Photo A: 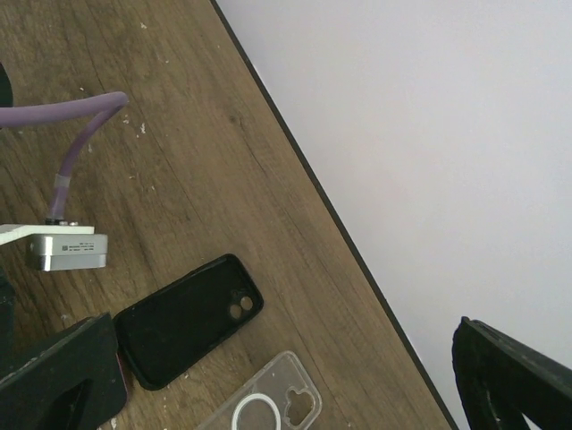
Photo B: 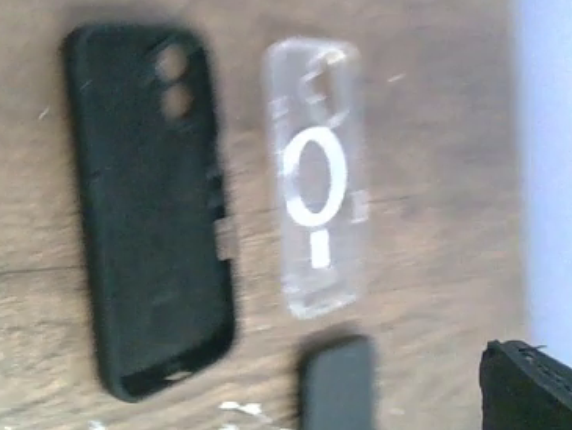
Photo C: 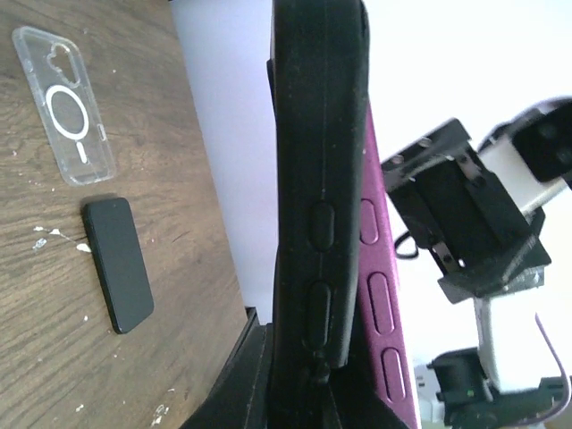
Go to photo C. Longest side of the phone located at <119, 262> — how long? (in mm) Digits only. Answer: 148
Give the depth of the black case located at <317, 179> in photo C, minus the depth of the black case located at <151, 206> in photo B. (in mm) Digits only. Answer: -212
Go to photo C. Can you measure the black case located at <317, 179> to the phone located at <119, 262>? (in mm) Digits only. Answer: 397
